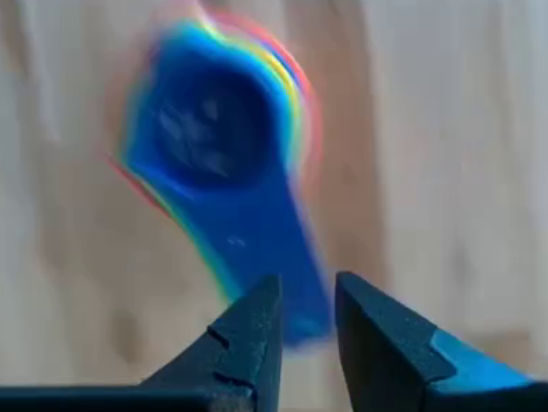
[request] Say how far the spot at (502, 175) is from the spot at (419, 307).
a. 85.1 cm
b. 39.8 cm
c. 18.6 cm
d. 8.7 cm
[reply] d.
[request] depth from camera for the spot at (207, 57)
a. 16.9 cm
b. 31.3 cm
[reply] a.
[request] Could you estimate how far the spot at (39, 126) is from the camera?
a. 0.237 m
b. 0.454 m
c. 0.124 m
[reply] a.
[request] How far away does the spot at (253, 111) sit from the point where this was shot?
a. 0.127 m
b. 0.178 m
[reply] b.
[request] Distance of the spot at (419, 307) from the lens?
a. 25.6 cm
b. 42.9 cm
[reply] a.
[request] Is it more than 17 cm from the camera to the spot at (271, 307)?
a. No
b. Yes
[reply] a.
